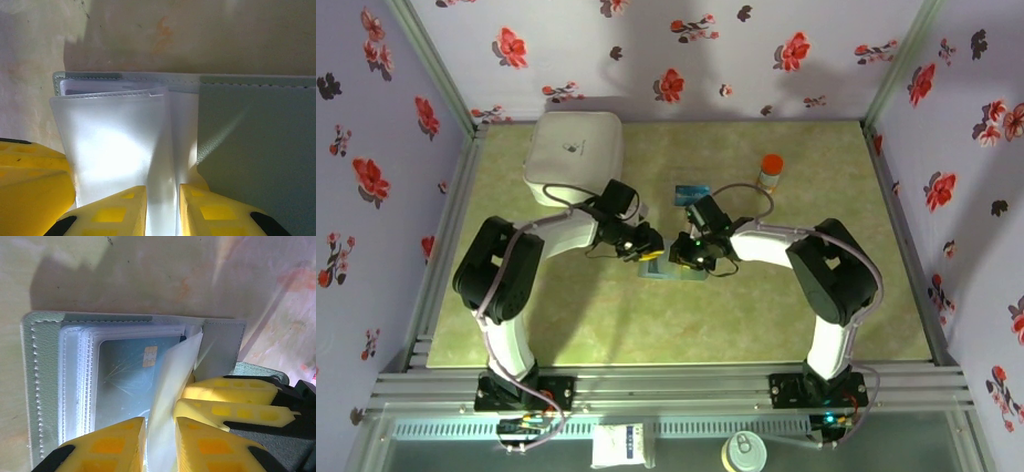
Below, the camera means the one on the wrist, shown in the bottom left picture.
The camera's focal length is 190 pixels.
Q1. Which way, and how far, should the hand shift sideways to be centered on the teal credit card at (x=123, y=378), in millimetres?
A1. left by 18 millimetres

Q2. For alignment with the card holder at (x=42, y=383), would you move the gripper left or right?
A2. left

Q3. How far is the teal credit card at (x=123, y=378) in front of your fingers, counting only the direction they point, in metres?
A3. 0.006 metres

